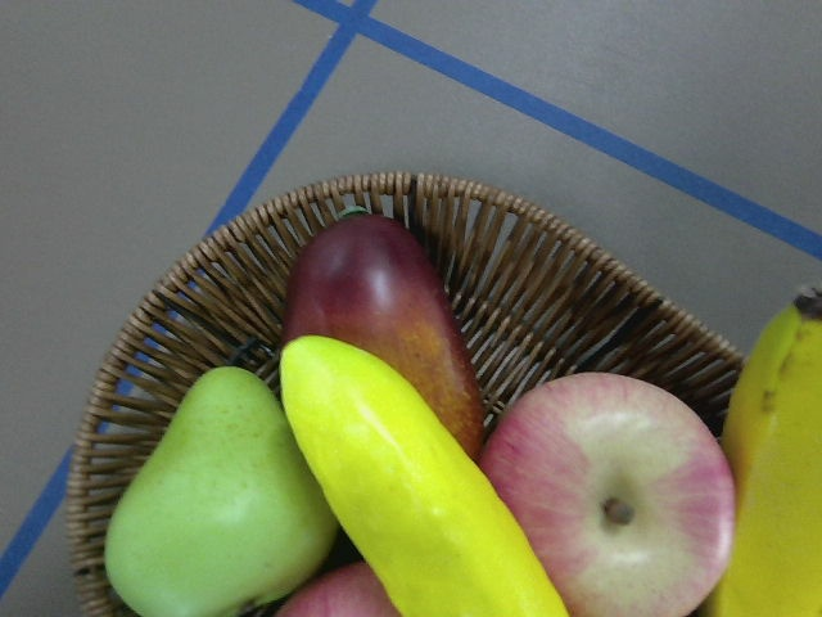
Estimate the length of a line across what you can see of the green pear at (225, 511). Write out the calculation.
Physical size ~ 6.9 cm
Endpoints: (145, 461), (316, 569)
Size in the image = sqrt((316 - 145)**2 + (569 - 461)**2) = 202 px
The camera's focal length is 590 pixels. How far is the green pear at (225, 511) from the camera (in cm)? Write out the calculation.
Distance = focal length * physical size / size in the image = 590 * 6.9 / 202 = 20.2 cm
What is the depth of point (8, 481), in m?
0.262
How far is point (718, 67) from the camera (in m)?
0.272
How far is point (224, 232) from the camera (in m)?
0.228
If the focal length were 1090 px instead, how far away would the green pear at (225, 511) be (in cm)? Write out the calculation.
Distance = focal length * physical size / size in the image = 1090 * 6.9 / 202 = 37.2 cm
